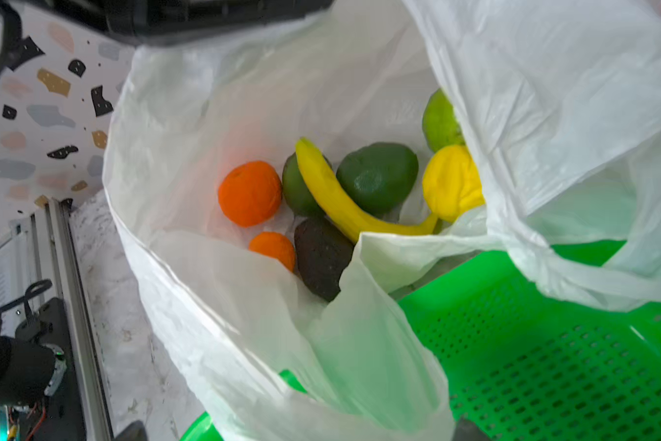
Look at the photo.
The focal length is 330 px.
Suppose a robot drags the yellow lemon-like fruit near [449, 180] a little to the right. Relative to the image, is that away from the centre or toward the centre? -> Away from the centre.
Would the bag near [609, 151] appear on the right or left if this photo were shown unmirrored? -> Right.
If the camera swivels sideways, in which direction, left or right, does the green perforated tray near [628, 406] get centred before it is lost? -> Right.
